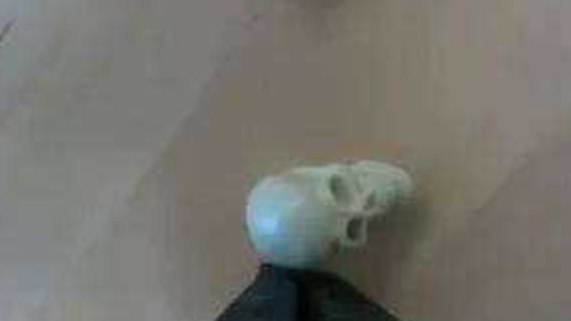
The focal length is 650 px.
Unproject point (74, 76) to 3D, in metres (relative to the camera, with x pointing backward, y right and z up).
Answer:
(-0.098, -0.033, 0.013)

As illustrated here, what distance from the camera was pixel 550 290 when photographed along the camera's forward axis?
102mm

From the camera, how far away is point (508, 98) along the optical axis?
97 millimetres

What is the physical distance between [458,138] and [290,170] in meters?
0.03

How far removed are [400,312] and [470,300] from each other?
1.1 cm

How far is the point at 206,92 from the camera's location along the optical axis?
0.322 feet

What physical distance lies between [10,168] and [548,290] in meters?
0.09

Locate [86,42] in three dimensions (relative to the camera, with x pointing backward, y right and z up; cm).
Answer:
(-9.7, -3.0, 1.8)

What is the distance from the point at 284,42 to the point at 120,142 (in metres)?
0.03

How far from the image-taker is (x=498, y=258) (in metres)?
0.10

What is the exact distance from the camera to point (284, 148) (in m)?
0.10

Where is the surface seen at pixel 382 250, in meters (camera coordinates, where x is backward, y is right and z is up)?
(-0.101, 0.015, -0.014)

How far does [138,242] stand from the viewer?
0.10 m

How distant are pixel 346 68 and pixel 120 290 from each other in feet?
0.17

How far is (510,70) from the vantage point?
96 mm

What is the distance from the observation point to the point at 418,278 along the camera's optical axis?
0.10 meters

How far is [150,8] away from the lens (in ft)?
0.32

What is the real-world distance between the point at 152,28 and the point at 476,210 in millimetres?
56
